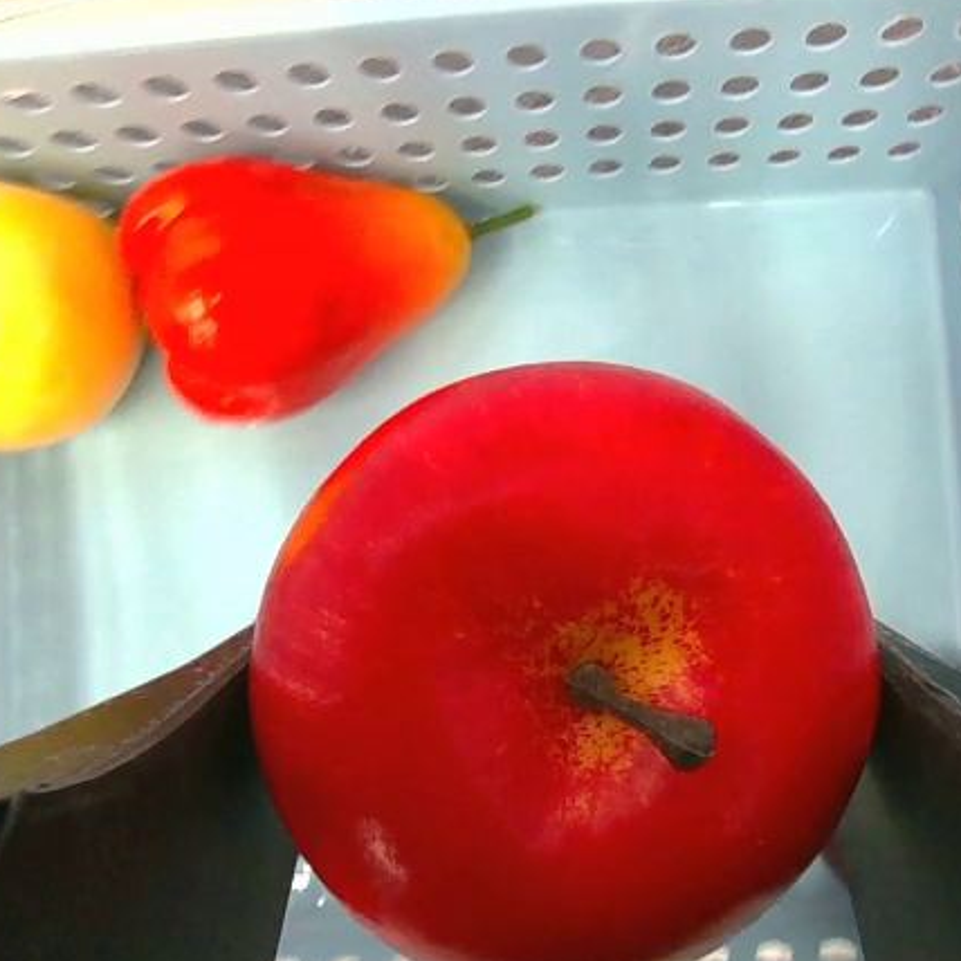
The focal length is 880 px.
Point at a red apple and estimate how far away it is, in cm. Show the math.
Location: (566, 672)
Edges: (340, 899), (783, 456)
Apparent size = √((783 − 340)² + (899 − 456)²) = 626 px
Physical size ≈ 7.0 cm
Depth = focal length × physical size / apparent size = 880 × 7.0 / 626 = 9.8 cm
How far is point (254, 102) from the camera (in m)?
0.184
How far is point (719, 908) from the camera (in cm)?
9.3
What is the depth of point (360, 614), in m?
0.091
